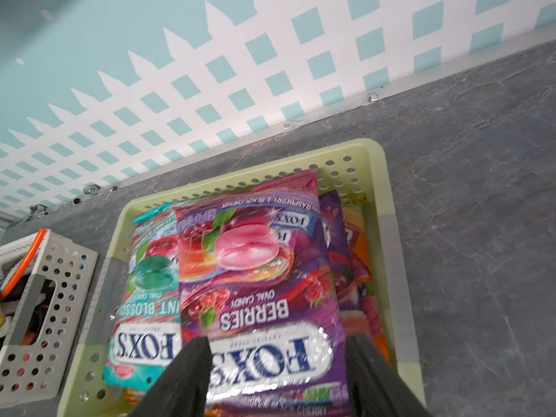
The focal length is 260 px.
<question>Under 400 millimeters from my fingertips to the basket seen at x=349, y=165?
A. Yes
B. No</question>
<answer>A.</answer>
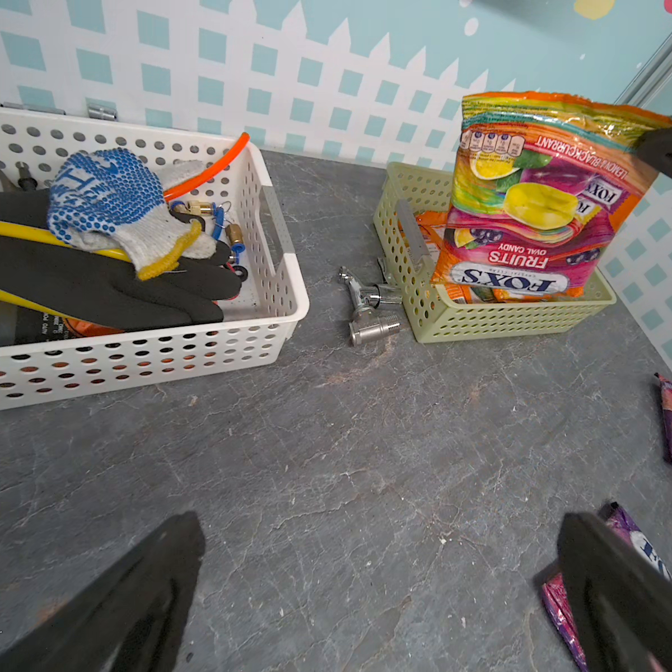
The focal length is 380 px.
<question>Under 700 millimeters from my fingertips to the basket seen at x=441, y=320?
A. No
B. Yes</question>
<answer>B.</answer>
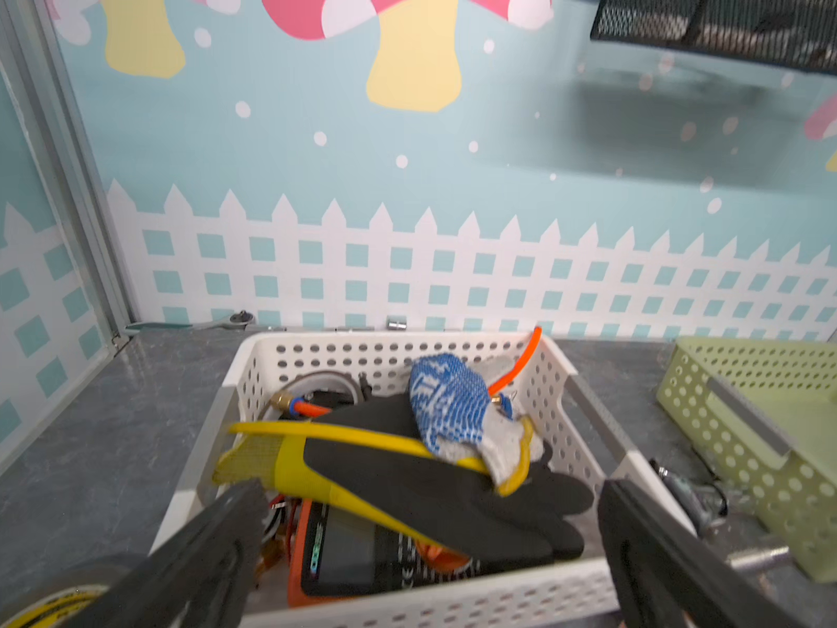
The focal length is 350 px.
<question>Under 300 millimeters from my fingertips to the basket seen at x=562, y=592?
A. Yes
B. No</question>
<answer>A.</answer>
